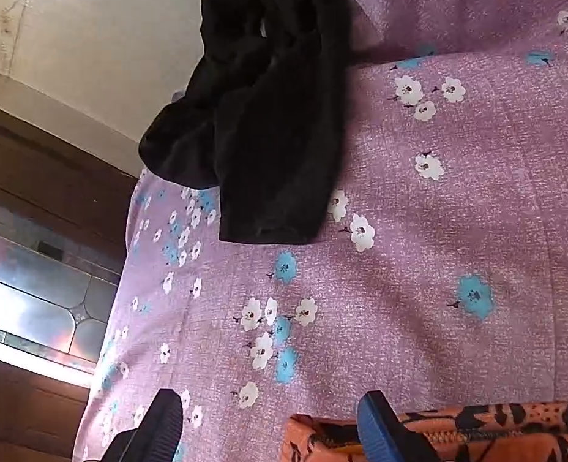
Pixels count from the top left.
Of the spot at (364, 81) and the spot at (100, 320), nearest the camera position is the spot at (364, 81).
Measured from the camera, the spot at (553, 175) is seventeen centimetres away.
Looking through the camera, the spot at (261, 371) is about twenty-six centimetres away.
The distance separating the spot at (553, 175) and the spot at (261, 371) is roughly twenty-three centimetres.
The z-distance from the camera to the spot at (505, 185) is nineteen centimetres.
